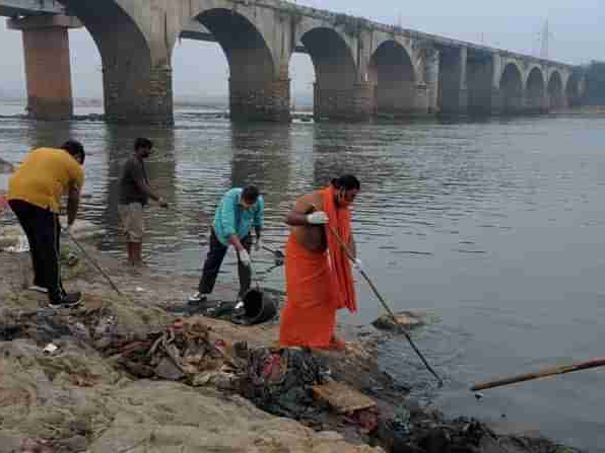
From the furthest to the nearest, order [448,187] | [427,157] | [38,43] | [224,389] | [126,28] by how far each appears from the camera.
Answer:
[38,43] → [126,28] → [427,157] → [448,187] → [224,389]

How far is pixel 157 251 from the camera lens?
375 inches

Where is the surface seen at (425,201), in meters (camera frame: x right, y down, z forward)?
(2.79, -0.57, 14.85)

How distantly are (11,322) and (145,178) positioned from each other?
3700 mm

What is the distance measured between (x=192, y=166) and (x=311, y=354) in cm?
1577

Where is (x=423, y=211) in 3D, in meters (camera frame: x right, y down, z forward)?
(2.50, -0.31, 13.51)

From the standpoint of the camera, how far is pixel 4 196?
12.7 meters

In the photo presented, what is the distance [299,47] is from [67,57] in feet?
64.9

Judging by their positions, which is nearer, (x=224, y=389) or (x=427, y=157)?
(x=224, y=389)

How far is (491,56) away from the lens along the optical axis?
7656cm

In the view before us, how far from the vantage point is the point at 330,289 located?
529cm

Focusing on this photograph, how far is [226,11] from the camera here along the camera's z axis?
1547 inches

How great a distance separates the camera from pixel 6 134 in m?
31.1

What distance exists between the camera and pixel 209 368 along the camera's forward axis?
4628 millimetres

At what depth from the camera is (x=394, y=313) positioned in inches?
282

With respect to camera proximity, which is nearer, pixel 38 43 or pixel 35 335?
pixel 35 335

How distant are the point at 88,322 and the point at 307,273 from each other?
1.76 metres

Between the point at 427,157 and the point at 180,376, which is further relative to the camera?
the point at 427,157

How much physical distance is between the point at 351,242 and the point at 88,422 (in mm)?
2702

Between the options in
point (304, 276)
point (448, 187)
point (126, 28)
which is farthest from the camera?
point (126, 28)

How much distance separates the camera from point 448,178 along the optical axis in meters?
18.9

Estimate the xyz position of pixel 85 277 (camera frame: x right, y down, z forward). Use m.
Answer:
(-2.43, 0.57, 7.51)

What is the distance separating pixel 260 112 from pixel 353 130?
26.6 feet
